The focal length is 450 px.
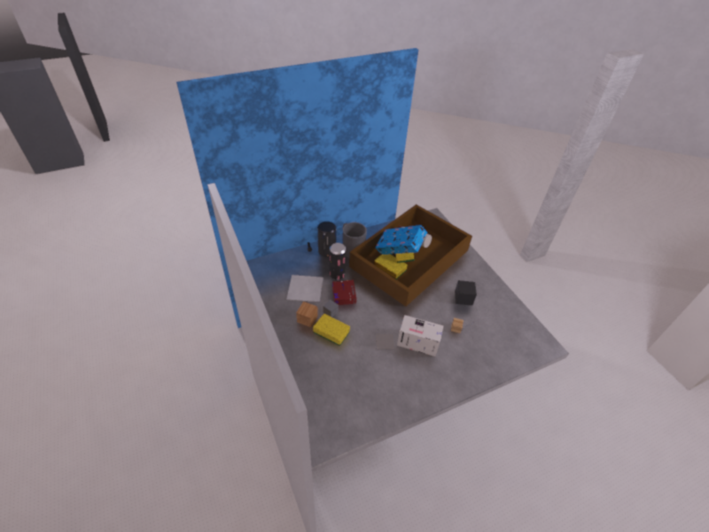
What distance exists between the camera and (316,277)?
5.108 ft

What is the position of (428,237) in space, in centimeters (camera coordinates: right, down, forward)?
(26.1, -10.2, 158.1)

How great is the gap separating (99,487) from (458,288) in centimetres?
161.2

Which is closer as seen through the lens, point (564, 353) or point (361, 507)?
point (564, 353)

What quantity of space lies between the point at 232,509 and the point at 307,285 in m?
0.965

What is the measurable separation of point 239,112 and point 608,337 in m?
2.156

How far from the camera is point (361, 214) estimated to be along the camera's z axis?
84.77 inches

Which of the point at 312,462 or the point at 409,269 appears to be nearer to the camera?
the point at 312,462

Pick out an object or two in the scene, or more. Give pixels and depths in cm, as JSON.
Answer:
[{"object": "box", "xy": [420, 335], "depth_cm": 131.6}, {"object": "cube", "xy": [465, 293], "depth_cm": 146.4}, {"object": "sponge", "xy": [390, 265], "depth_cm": 157.1}, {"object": "tile", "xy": [305, 288], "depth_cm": 151.8}]

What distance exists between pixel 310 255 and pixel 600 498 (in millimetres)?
1542

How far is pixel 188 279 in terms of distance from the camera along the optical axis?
2560 millimetres

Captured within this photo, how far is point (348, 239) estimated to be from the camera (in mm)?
1574

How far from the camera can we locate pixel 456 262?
164.3cm

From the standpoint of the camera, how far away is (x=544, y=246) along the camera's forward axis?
2.731 m

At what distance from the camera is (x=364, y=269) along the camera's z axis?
1.544 m

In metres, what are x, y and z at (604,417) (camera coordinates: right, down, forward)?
(1.164, 0.702, 2.079)

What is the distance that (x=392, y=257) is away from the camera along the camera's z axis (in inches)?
62.93
